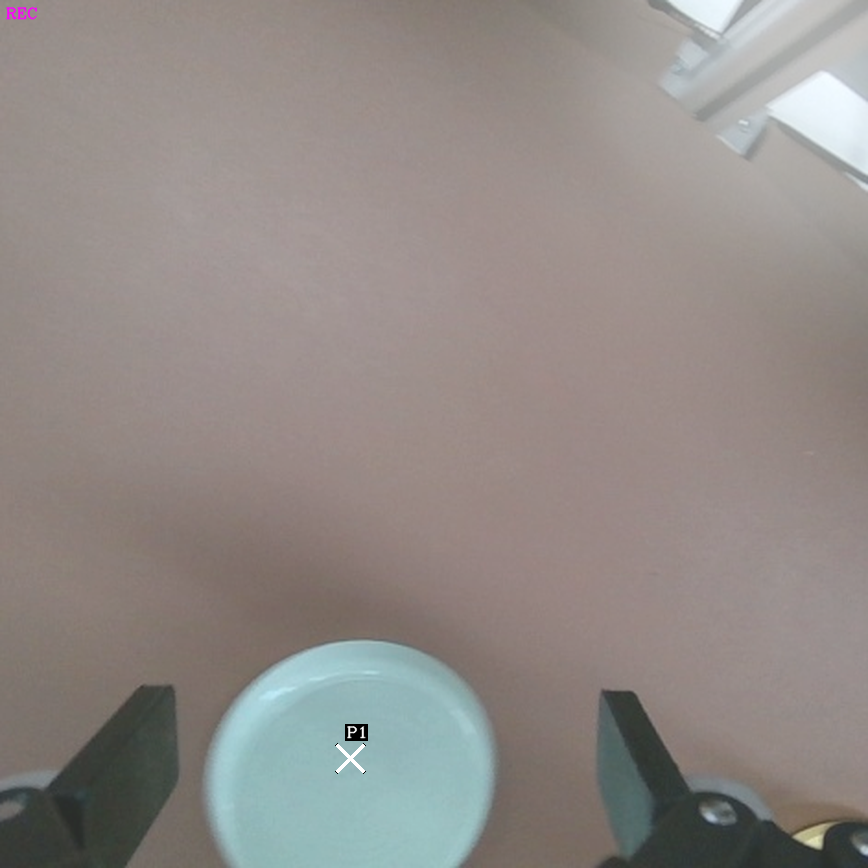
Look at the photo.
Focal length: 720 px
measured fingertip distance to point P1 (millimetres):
313
